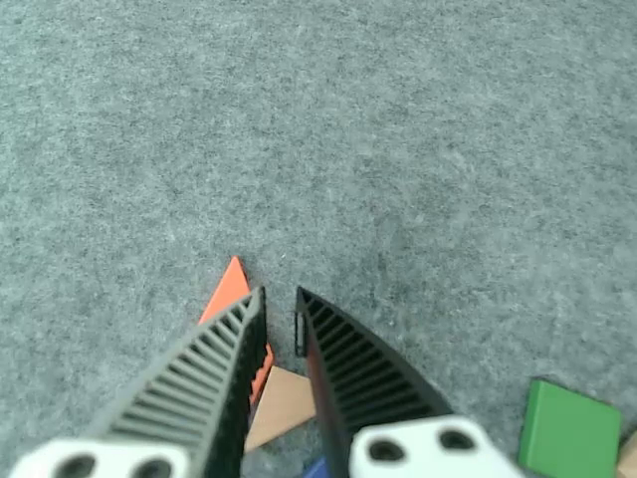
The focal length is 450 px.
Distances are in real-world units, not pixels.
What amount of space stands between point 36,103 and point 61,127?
0.069 feet

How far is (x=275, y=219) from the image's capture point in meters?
0.216

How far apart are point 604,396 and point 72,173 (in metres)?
0.262

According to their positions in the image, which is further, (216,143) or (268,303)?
(216,143)

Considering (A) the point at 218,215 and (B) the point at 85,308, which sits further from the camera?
(A) the point at 218,215

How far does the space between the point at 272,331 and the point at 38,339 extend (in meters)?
0.095

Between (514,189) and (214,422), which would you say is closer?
(214,422)

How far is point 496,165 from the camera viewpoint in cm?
23.9

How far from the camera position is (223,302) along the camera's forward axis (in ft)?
0.616

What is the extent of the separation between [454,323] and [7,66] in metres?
0.260

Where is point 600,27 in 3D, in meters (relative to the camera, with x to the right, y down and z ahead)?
(0.183, -0.137, 0.289)

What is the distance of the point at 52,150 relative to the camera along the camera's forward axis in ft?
0.716

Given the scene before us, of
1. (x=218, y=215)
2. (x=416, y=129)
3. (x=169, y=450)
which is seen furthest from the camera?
(x=416, y=129)

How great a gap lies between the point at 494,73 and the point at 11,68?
0.266 meters

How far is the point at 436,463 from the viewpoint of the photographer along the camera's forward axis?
0.229 feet

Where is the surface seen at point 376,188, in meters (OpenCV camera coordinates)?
(0.030, -0.026, 0.227)

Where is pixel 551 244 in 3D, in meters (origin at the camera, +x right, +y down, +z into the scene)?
(0.116, 0.002, 0.223)

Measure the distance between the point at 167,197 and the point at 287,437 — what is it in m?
0.120

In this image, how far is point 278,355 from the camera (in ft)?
0.625

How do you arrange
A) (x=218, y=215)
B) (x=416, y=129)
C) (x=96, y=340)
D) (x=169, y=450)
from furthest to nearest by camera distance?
(x=416, y=129) → (x=218, y=215) → (x=96, y=340) → (x=169, y=450)

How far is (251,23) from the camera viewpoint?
262 millimetres

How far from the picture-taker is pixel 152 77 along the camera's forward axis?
0.240 m

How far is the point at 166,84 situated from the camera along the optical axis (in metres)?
0.239
